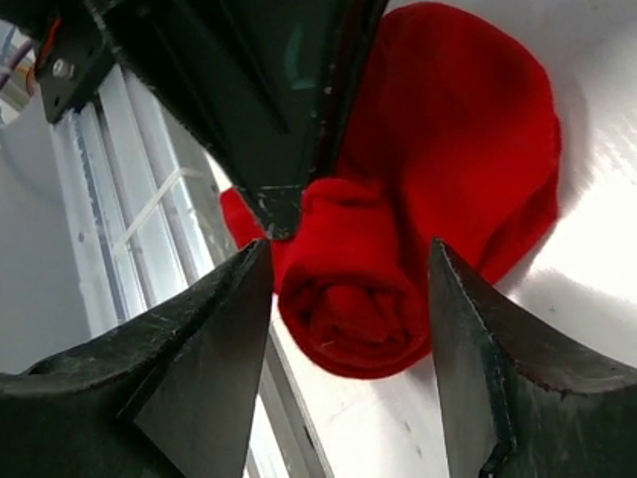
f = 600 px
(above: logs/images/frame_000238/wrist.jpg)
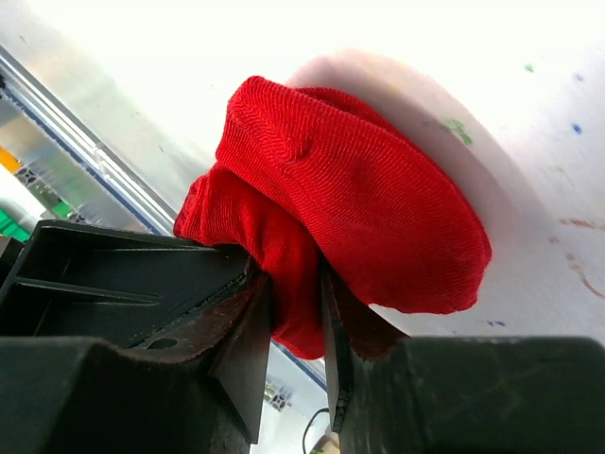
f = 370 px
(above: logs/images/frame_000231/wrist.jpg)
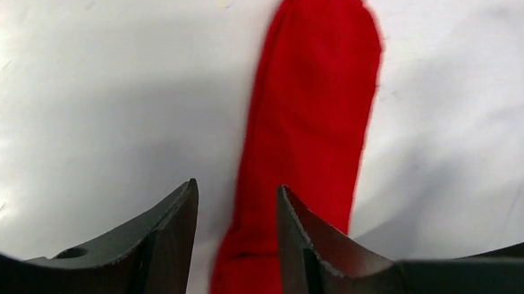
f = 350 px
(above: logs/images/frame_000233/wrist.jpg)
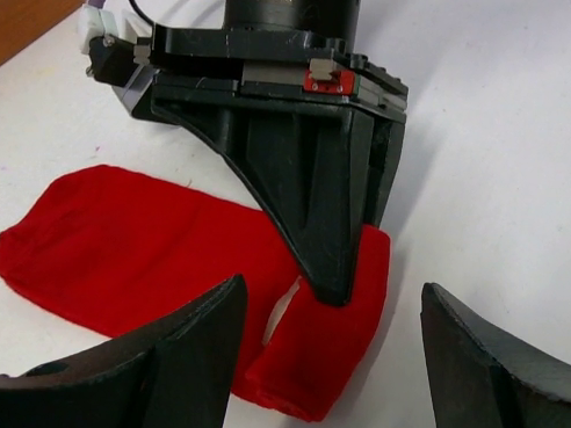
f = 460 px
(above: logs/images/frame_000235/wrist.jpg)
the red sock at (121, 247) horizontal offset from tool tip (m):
0.109 left
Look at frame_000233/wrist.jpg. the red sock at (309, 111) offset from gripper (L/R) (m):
0.039 right
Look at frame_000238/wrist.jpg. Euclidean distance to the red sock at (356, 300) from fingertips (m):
0.011
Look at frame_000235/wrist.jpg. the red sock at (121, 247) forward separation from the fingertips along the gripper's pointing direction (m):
0.056
